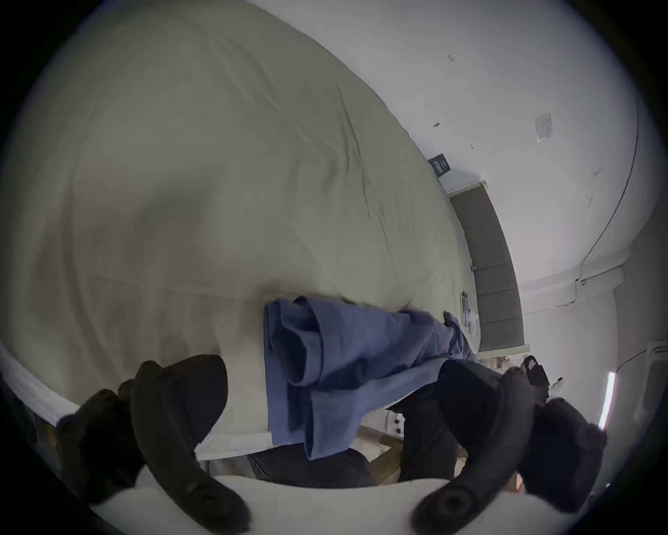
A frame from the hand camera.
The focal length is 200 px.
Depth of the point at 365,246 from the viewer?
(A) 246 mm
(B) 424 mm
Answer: A
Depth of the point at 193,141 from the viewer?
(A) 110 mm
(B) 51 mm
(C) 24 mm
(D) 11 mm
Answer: A
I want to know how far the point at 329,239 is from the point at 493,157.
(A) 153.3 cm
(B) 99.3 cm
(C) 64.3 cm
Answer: A
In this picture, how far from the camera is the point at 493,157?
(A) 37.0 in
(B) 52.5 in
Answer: A
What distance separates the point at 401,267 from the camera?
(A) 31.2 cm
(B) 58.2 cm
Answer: A
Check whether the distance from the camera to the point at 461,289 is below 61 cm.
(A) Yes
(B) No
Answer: B
